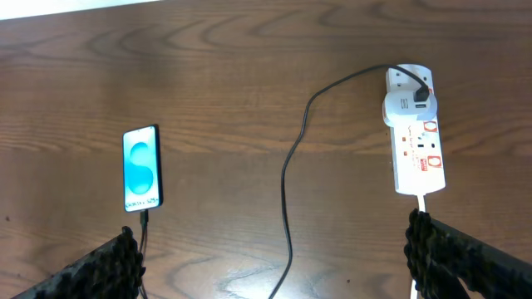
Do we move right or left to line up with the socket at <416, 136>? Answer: Right
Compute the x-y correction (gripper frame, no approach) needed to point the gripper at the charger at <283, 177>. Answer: Right by 3.2 centimeters and down by 16.3 centimeters
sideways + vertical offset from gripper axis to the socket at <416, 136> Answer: Right by 22.7 centimeters and down by 8.0 centimeters
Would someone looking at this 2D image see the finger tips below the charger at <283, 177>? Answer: Yes
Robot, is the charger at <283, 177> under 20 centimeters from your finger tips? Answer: No
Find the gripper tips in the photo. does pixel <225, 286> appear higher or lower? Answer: Lower
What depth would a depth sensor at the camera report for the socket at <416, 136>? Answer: Approximately 40.3 centimeters
